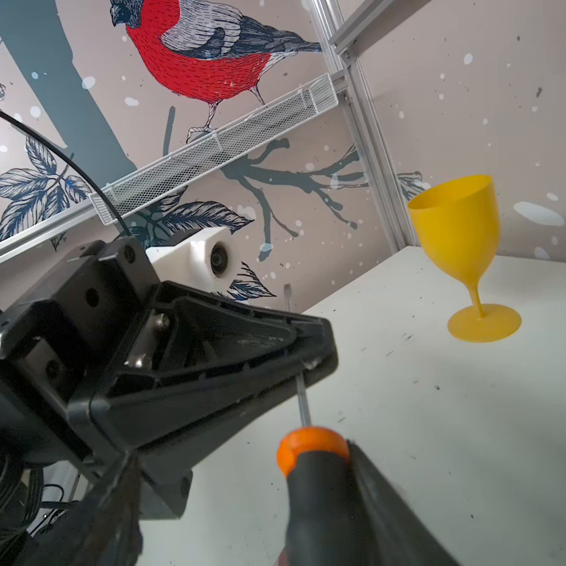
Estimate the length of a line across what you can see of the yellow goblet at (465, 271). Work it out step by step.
True size ≈ 18.4 cm
Edge pixels: (448, 182), (480, 342)
Size in the image = sqrt((480 - 448)^2 + (342 - 182)^2) = 163 px
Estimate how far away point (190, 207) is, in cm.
64.0
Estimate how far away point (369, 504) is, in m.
0.074
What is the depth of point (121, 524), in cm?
8.2
